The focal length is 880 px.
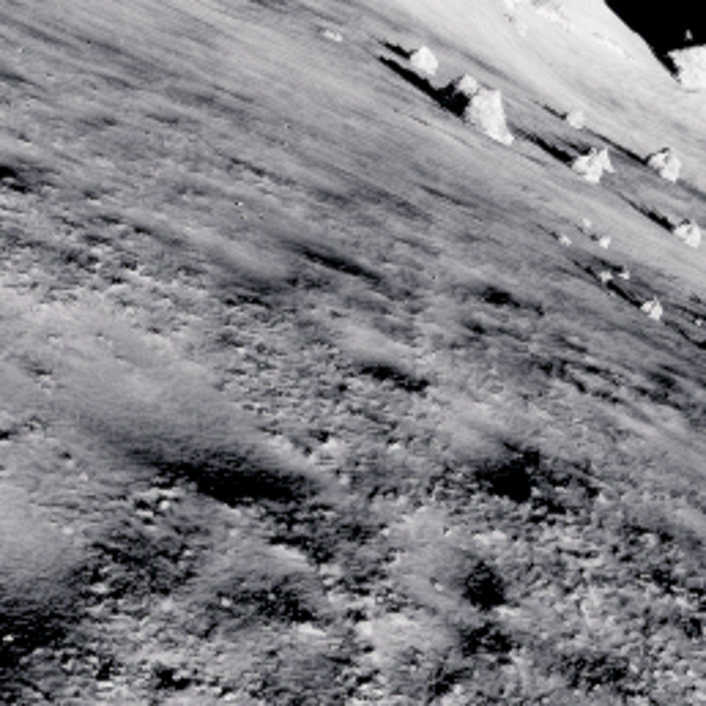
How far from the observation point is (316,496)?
4.70 metres

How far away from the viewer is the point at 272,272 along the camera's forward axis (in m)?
7.09

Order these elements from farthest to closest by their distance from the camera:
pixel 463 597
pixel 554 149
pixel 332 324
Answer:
pixel 554 149
pixel 332 324
pixel 463 597

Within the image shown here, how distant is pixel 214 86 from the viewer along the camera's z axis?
1303 centimetres

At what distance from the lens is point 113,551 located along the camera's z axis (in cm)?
353

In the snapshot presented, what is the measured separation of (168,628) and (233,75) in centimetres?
1292

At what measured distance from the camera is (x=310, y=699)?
3543mm

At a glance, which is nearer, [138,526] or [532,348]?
[138,526]

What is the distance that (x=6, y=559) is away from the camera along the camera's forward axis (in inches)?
125

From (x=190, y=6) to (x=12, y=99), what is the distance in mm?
13955

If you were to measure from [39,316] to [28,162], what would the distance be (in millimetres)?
2297

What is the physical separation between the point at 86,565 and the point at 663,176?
1620 inches

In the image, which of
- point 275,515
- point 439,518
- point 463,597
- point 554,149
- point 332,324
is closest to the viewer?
point 275,515

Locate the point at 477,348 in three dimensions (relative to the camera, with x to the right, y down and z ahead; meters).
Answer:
(1.02, -0.10, 8.17)

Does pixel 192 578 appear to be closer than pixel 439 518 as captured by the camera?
Yes

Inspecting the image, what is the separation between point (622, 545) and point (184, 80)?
8.86 m

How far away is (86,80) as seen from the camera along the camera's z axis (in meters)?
9.37

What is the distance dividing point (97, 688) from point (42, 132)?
17.7ft

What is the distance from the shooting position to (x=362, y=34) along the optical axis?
33.2 meters

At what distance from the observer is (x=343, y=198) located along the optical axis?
34.9 feet

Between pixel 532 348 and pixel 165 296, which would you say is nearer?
pixel 165 296

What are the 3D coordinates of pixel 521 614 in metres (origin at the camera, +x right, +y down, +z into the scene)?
(0.76, 1.23, 4.87)

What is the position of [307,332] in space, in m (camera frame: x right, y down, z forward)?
(-0.36, -0.18, 6.42)
